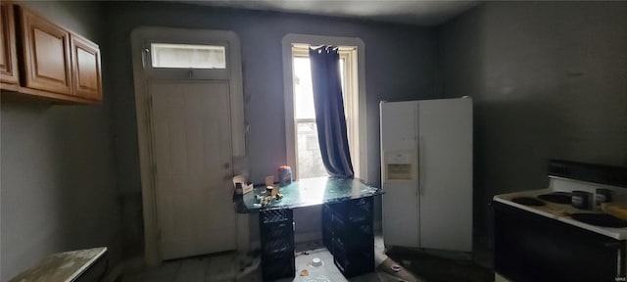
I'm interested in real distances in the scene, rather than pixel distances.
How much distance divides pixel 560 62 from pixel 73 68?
344 centimetres

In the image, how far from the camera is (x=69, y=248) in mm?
1879

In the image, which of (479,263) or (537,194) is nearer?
(537,194)

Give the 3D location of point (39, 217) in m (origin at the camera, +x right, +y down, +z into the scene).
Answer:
(-1.67, 0.47, 1.64)

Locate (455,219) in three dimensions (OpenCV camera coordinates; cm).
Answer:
(137, 76, 262)

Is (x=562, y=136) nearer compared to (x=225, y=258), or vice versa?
(x=562, y=136)

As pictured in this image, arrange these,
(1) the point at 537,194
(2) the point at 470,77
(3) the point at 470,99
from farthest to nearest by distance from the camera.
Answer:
1. (2) the point at 470,77
2. (3) the point at 470,99
3. (1) the point at 537,194

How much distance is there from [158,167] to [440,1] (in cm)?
327

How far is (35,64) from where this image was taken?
1295 mm

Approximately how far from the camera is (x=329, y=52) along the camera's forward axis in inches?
118

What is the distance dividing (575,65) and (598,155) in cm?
69

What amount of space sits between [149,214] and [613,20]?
407cm

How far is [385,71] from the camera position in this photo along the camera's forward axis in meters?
3.28

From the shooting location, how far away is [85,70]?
5.66 feet

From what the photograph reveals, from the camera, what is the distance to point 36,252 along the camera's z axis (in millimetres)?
1606

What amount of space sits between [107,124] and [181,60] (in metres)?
0.90

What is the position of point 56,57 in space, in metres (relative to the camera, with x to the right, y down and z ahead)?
(-1.38, -0.45, 1.45)

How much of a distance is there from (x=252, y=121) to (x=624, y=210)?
9.31 feet

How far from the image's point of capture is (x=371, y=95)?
3252 mm

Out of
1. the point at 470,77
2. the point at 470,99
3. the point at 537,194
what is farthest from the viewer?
the point at 470,77

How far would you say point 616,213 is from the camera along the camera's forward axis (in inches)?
61.8

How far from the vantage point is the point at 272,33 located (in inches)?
114

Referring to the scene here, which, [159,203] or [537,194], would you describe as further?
[159,203]
